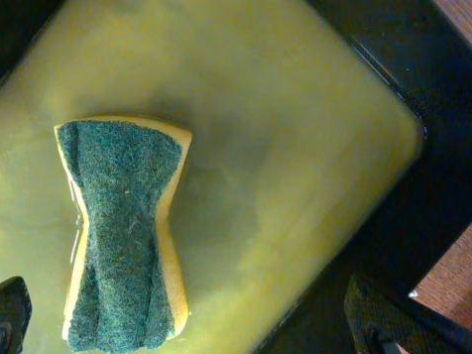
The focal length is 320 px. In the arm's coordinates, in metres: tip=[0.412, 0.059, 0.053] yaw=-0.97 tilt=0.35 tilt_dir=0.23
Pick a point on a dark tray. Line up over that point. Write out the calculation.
Dark tray: pixel (400, 33)
Where the gripper would land: (174, 247)
Offset right in the image ≈ 0.090 m
Offset up in the image ≈ 0.089 m
Image right, in the arm's axes = (cos(yaw), sin(yaw)) = (cos(-0.97), sin(-0.97)) = (0.565, -0.825)
Image up, in the arm's axes = (-sin(yaw), cos(yaw)) = (0.825, 0.565)
Move = offset right × image right + offset up × image up = 0.090 × (0.565, -0.825) + 0.089 × (0.825, 0.565) = (0.124, -0.024) m
Goal = tip + move = (0.412, 0.059) + (0.124, -0.024) = (0.536, 0.035) m
Distance to move = √(0.124² + (-0.024)²) = 0.126 m
Lined up already (within 0.02 m)? 0.126 ≥ 0.02, so no
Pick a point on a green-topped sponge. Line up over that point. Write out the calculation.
Green-topped sponge: pixel (122, 153)
Where the gripper would land: (174, 247)
Offset right in the image ≈ -0.020 m
Offset up in the image ≈ 0.039 m
Image right, in the arm's axes = (cos(yaw), sin(yaw)) = (cos(-0.97), sin(-0.97)) = (0.565, -0.825)
Image up, in the arm's axes = (-sin(yaw), cos(yaw)) = (0.825, 0.565)
Move = offset right × image right + offset up × image up = -0.020 × (0.565, -0.825) + 0.039 × (0.825, 0.565) = (0.021, 0.039) m
Goal = tip + move = (0.412, 0.059) + (0.021, 0.039) = (0.433, 0.098) m
Distance to move = √(0.021² + 0.039²) = 0.044 m
Lined up already (within 0.02 m)? 0.044 ≥ 0.02, so no
